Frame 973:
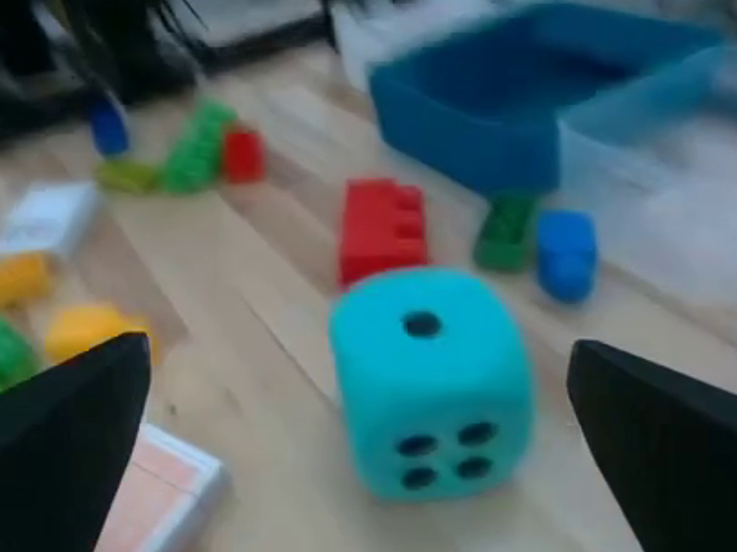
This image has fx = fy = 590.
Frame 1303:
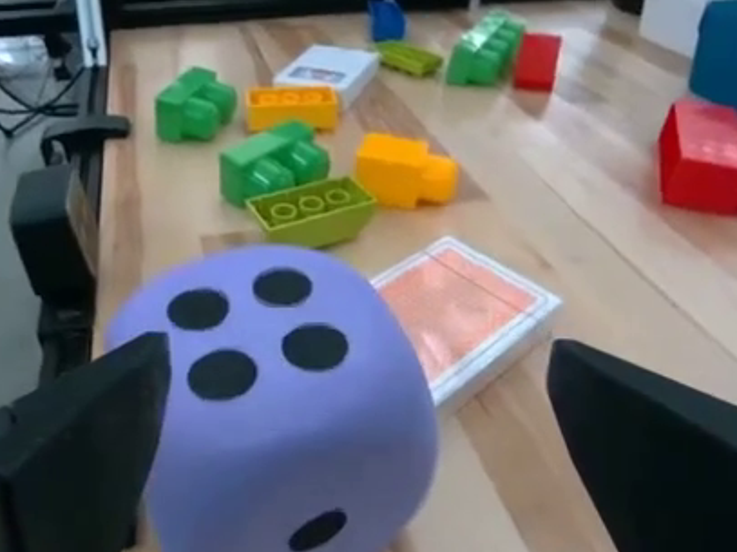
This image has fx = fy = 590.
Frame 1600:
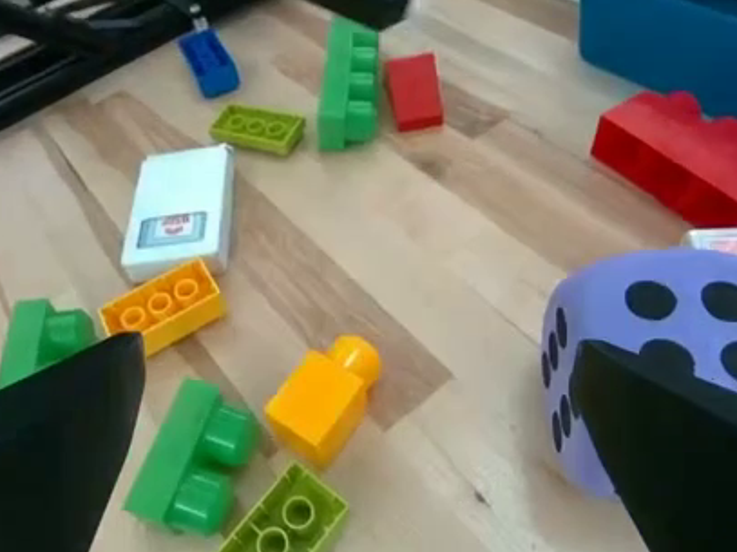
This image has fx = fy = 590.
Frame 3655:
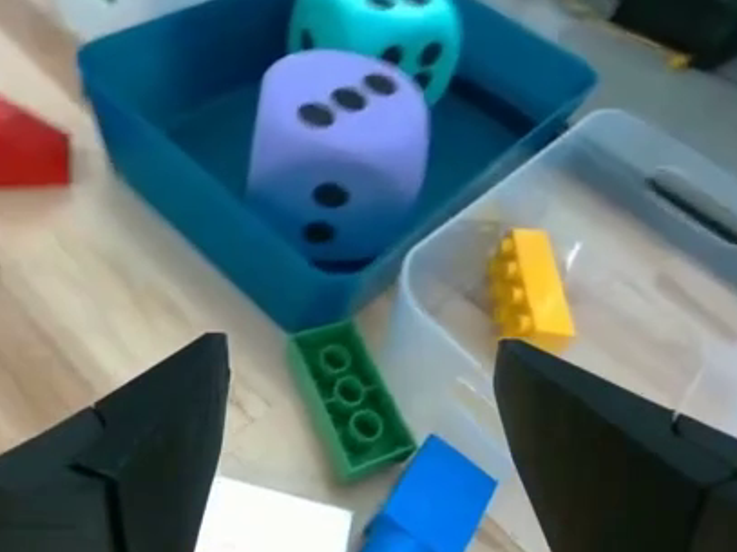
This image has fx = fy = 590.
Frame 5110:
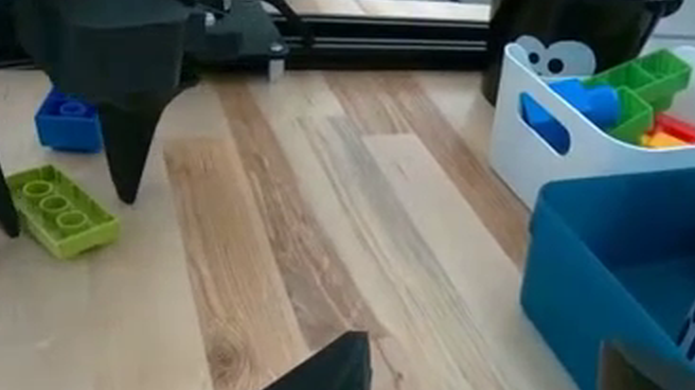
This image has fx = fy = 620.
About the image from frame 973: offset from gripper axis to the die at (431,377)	Right by 3.9 cm / down by 7.1 cm.
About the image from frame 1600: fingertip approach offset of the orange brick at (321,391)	13.4 cm.
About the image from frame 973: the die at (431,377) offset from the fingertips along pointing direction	10.9 cm.
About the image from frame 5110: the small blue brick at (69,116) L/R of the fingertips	Left.
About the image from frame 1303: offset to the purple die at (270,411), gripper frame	Left by 1.9 cm / down by 2.6 cm / forward by 2.1 cm.
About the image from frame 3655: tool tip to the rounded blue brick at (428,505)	13.3 cm.
